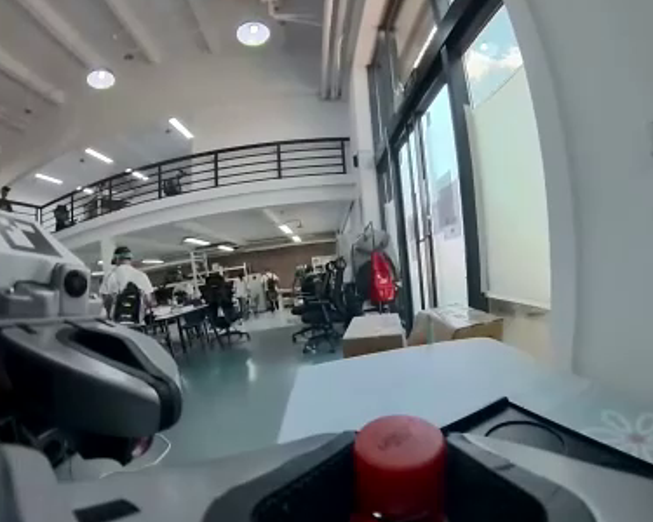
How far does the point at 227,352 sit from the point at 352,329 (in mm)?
3308

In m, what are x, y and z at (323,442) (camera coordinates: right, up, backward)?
(-0.004, -0.060, -0.077)

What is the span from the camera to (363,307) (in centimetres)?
336.2

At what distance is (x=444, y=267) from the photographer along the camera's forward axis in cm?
205.5

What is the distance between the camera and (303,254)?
6.00 m

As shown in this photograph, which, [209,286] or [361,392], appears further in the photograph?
[209,286]

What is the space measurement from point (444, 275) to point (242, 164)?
185.06 inches

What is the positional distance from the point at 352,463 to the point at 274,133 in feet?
19.77

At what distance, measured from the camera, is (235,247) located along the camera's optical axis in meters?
6.10

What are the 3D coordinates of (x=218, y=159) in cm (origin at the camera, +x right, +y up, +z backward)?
(-220.3, 204.8, -539.7)

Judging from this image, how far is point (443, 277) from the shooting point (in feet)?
6.92

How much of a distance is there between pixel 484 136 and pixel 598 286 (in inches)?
52.69

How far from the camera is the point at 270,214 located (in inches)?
231.56

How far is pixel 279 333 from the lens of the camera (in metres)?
4.74

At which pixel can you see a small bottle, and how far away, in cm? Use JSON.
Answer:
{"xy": [401, 519], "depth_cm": 5.9}

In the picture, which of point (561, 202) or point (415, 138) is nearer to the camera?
point (561, 202)

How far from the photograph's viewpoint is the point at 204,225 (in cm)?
578.3

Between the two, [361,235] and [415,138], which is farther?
[361,235]
